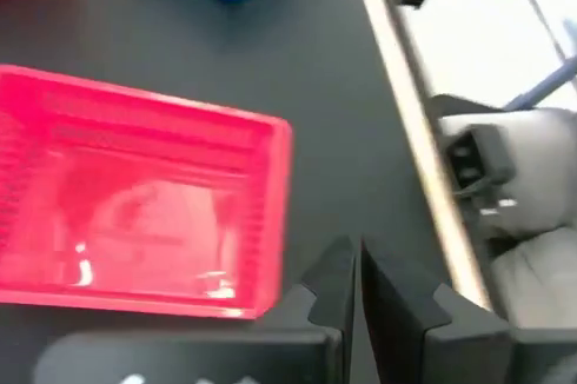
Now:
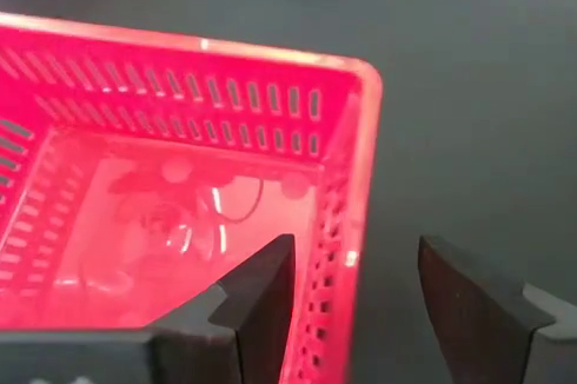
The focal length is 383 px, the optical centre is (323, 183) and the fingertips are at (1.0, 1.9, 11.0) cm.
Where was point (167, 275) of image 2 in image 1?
[146, 241]
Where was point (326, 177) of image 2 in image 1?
[250, 182]
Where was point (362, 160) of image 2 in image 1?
[278, 177]
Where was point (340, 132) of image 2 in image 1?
[260, 156]
